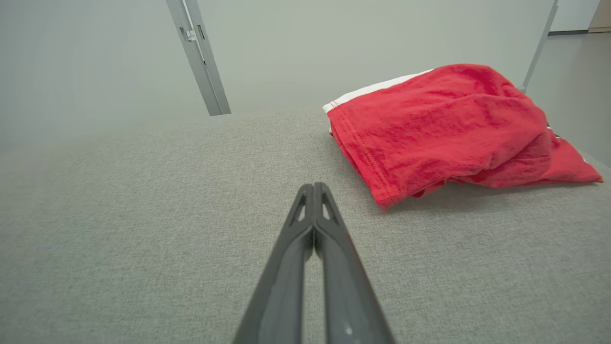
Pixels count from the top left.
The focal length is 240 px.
So how far is the garment near (x=444, y=129) from the point at (x=473, y=285)? Roughly is fine.
Approximately 0.12 metres.
So how far is the point at (x=386, y=114) from the point at (x=422, y=147)? Roughly is fine.
Approximately 0.05 metres.
So how far is the point at (x=116, y=107) from the point at (x=179, y=218)? Roughly is fine.
Approximately 0.74 metres.
So how far is the point at (x=560, y=224) from the point at (x=156, y=219)? Roughly is fine.
Approximately 0.37 metres.
